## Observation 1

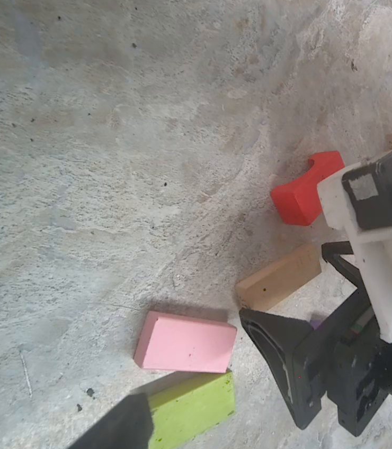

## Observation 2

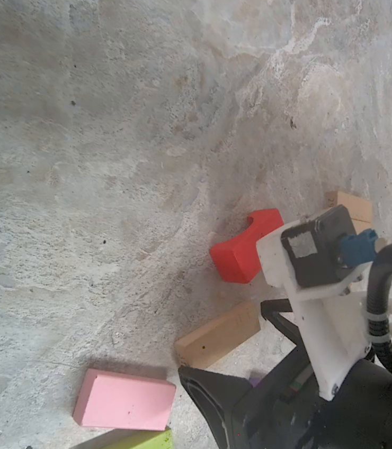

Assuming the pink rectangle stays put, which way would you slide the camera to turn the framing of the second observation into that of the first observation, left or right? Left
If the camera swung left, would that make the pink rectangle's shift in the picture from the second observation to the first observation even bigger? Yes
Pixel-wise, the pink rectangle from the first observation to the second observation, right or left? Left
